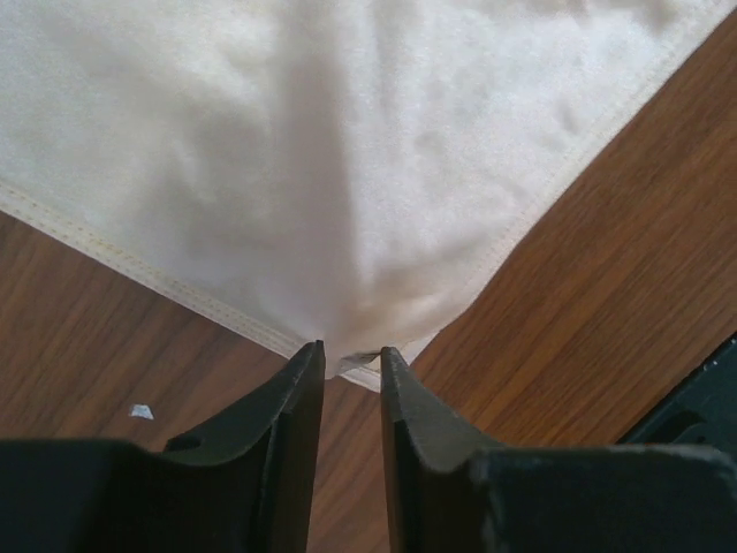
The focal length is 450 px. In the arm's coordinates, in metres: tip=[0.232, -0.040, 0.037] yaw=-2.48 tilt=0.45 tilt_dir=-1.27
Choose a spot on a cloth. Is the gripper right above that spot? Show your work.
Cloth: at (311, 169)
Spot straight below the gripper: (343, 320)
Error right in the picture: about -0.008 m
Error up in the picture: about 0.056 m
Picture right, in the arm's axes = (cos(yaw), sin(yaw)) = (cos(-2.48), sin(-2.48)) = (-0.789, -0.614)
Picture up, in the arm's axes = (-sin(yaw), cos(yaw)) = (0.614, -0.789)
Move = error right * picture right + error up * picture up = -0.008 * (-0.789, -0.614) + 0.056 * (0.614, -0.789) = (0.041, -0.039) m
New position = tip + move = (0.232, -0.040) + (0.041, -0.039) = (0.273, -0.079) m
Distance to move = sqrt(0.041^2 + (-0.039)^2) = 0.057 m
Lined up (within 0.02 m)? 0.057 >= 0.02, so no
